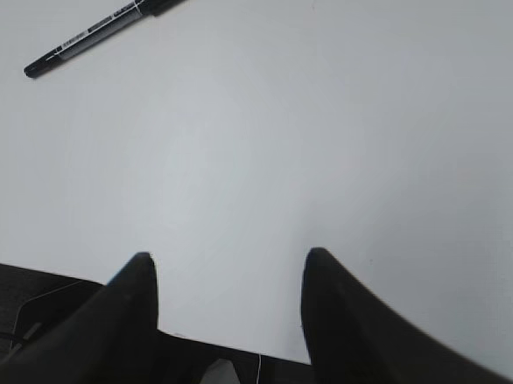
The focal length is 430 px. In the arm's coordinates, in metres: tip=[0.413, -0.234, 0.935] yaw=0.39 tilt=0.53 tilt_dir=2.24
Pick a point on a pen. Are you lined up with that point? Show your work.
Pen: at (101, 31)
Where the gripper would land: (263, 254)
Error right in the picture ~ -0.105 m
Error up in the picture ~ 0.147 m
Picture right, in the arm's axes = (cos(yaw), sin(yaw)) = (cos(0.39), sin(0.39)) = (0.925, 0.380)
Picture up, in the arm's axes = (-sin(yaw), cos(yaw)) = (-0.380, 0.925)
Move = error right * picture right + error up * picture up = -0.105 * (0.925, 0.380) + 0.147 * (-0.380, 0.925) = (-0.153, 0.096) m
New position = tip + move = (0.413, -0.234) + (-0.153, 0.096) = (0.260, -0.138) m
Length of the move = sqrt((-0.153)**2 + 0.096**2) = 0.181 m
Lined up (within 0.02 m)? 0.181 >= 0.02, so no
